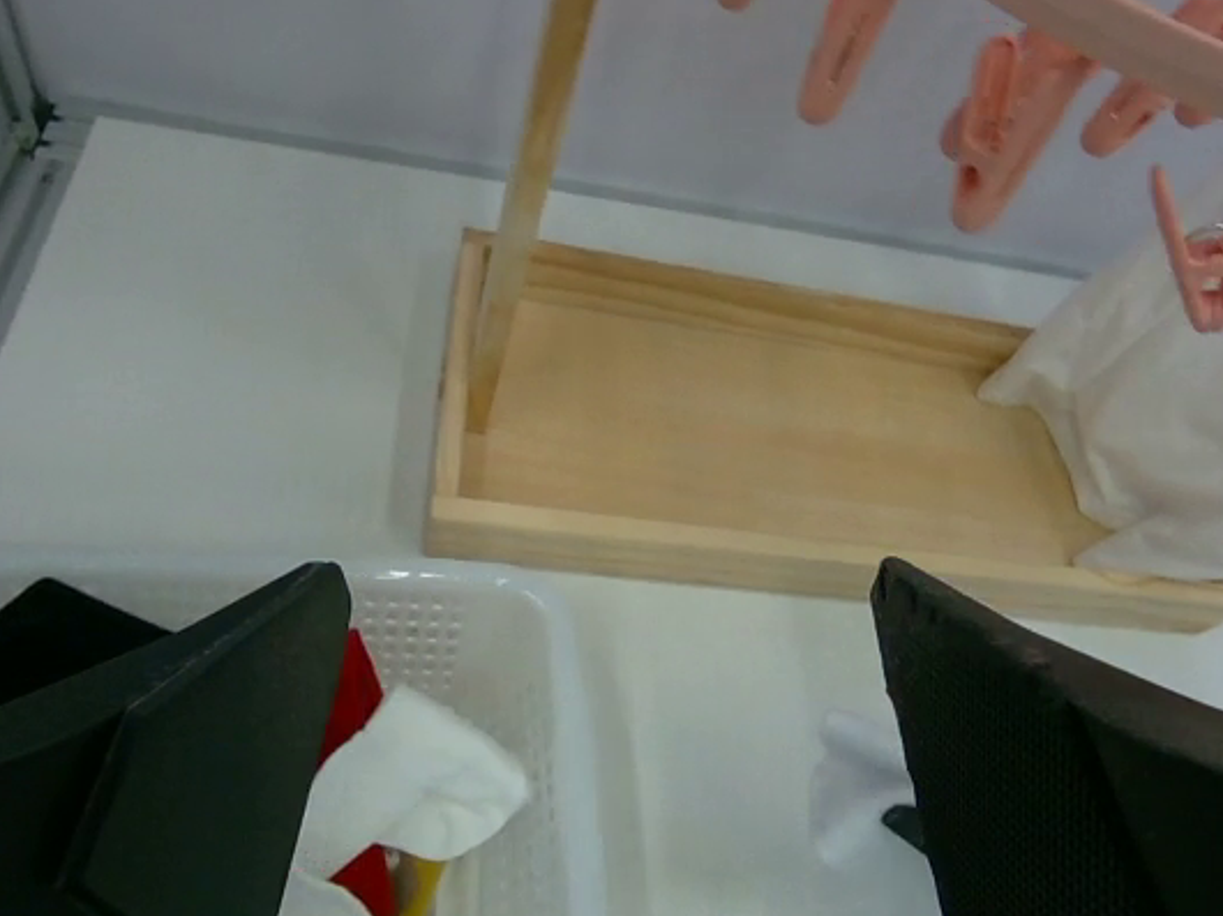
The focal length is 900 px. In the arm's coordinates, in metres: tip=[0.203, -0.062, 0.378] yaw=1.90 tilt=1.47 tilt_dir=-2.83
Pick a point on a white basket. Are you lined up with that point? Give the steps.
White basket: pixel (478, 637)
Going straight down, the gripper lands at: (436, 901)
Offset right in the image ~ 0.005 m
Offset up in the image ~ 0.118 m
Image right, in the arm's axes = (cos(yaw), sin(yaw)) = (cos(1.90), sin(1.90)) = (-0.323, 0.946)
Image up, in the arm's axes = (-sin(yaw), cos(yaw)) = (-0.946, -0.323)
Move = offset right * image right + offset up * image up = 0.005 * (-0.323, 0.946) + 0.118 * (-0.946, -0.323) = (-0.113, -0.033) m
New position = tip + move = (0.203, -0.062) + (-0.113, -0.033) = (0.090, -0.095) m
Length of the move = sqrt((-0.113)**2 + (-0.033)**2) = 0.118 m
Lined up (within 0.02 m)? 0.118 >= 0.02, so no
